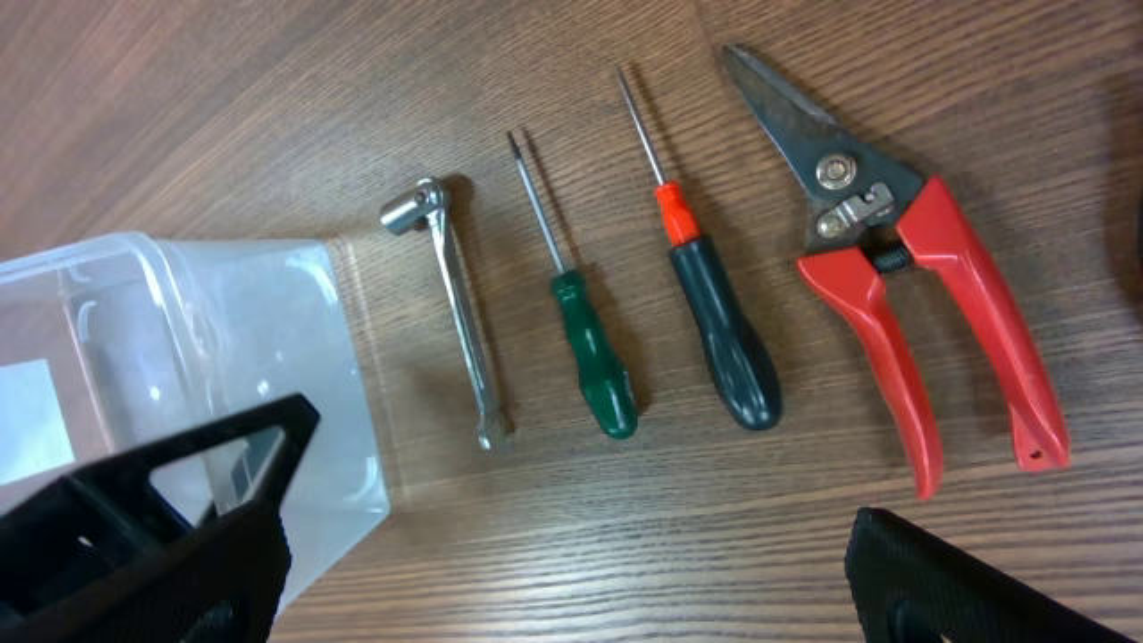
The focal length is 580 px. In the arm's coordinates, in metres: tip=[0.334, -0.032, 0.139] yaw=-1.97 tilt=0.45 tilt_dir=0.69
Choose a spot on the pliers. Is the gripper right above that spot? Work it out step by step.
Pliers: at (886, 224)
Going straight down, the gripper lands at: (709, 341)
Gap right in the picture ≈ 0.054 m
Gap up in the picture ≈ 0.044 m
Picture right, in the arm's axes = (cos(yaw), sin(yaw)) = (cos(-1.97), sin(-1.97)) = (-0.389, -0.921)
Picture up, in the arm's axes = (-sin(yaw), cos(yaw)) = (0.921, -0.389)
Move = gap right × picture right + gap up × picture up = 0.054 × (-0.389, -0.921) + 0.044 × (0.921, -0.389) = (0.020, -0.067) m
Target = tip + move = (0.334, -0.032) + (0.020, -0.067) = (0.354, -0.099) m
Length of the move = √(0.020² + (-0.067)²) = 0.070 m
Lined up (within 0.02 m)? 0.070 ≥ 0.02, so no
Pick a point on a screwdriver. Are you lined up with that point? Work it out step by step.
Screwdriver: at (604, 383)
Going straight down, the gripper lands at: (709, 341)
Gap right in the picture ≈ -0.042 m
Gap up in the picture ≈ -0.023 m
Picture right, in the arm's axes = (cos(yaw), sin(yaw)) = (cos(-1.97), sin(-1.97)) = (-0.389, -0.921)
Picture up, in the arm's axes = (-sin(yaw), cos(yaw)) = (0.921, -0.389)
Move = gap right × picture right + gap up × picture up = -0.042 × (-0.389, -0.921) + (-0.023) × (0.921, -0.389) = (-0.005, 0.048) m
Target = tip + move = (0.334, -0.032) + (-0.005, 0.048) = (0.329, 0.016) m
Length of the move = √((-0.005)² + 0.048²) = 0.048 m
Lined up (within 0.02 m)? 0.048 ≥ 0.02, so no
